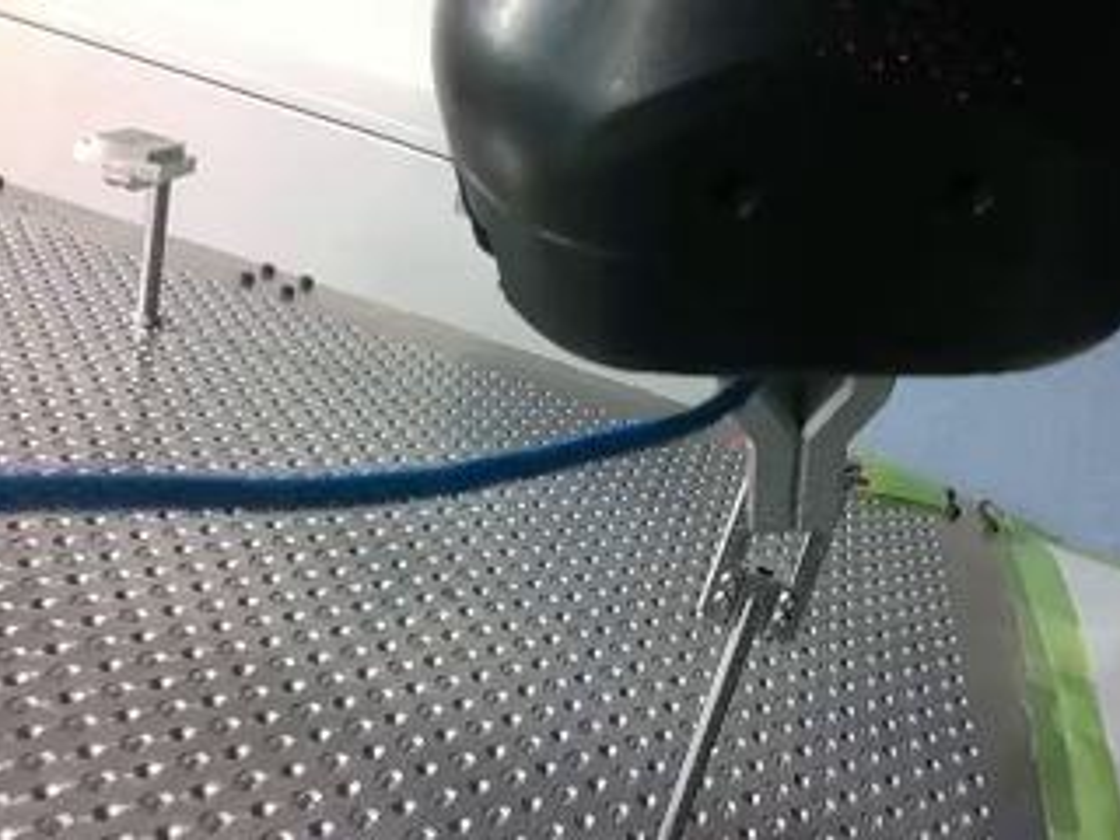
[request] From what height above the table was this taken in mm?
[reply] 275 millimeters
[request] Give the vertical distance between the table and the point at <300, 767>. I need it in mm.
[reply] 0 millimeters
